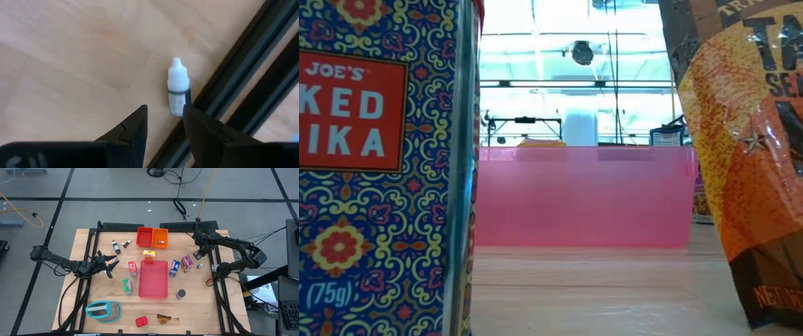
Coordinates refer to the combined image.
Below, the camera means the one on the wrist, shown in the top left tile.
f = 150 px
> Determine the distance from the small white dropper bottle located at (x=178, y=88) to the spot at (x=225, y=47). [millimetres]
Around 60 millimetres, point to point.
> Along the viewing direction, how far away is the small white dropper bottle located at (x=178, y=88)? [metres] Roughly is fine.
The small white dropper bottle located at (x=178, y=88) sits about 0.12 metres away.
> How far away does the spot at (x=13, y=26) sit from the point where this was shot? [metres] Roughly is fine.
0.09 metres.
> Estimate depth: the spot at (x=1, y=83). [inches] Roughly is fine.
Estimated at 4 inches.
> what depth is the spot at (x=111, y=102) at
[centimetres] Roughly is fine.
13 centimetres.
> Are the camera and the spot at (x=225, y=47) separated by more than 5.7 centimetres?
Yep
